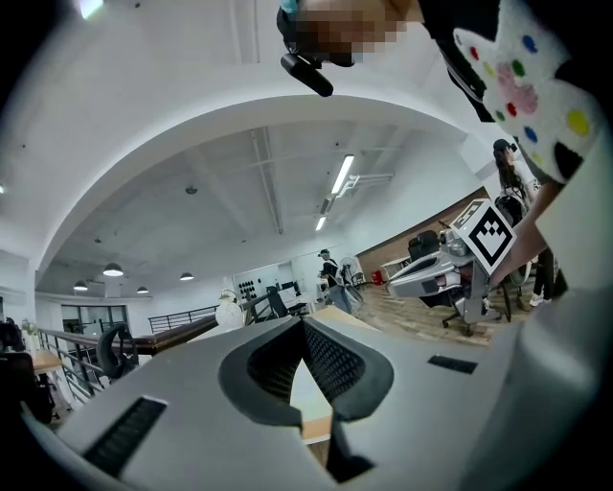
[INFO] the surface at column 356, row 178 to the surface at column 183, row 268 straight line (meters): 6.96
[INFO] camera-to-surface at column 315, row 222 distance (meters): 6.15
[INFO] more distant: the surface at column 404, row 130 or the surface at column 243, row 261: surface at column 243, row 261
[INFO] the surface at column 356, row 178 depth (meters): 2.95
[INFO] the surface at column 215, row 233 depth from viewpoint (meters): 4.56
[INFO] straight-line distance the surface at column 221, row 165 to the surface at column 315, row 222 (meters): 4.34
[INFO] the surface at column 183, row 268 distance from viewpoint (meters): 4.95
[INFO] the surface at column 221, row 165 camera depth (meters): 2.39
